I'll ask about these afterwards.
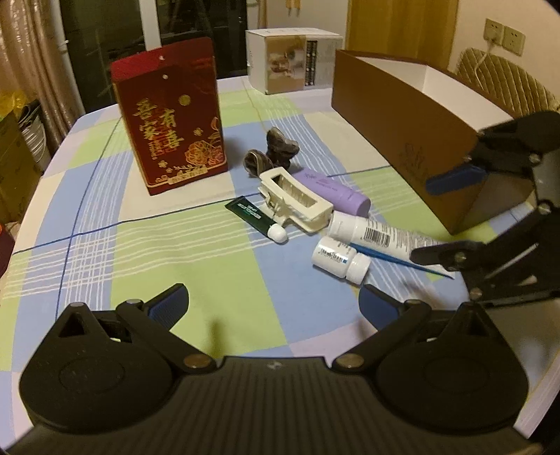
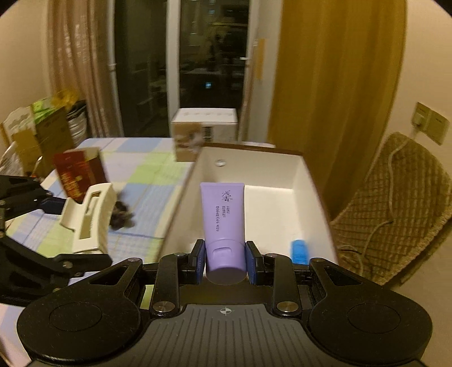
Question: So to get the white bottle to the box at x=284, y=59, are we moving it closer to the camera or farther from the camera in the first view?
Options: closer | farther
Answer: farther

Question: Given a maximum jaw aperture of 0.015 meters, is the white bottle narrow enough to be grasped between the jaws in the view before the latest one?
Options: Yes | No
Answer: No

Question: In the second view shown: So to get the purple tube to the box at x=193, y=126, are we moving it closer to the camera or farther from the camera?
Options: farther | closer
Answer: farther

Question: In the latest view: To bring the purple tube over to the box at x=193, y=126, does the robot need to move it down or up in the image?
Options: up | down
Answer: up

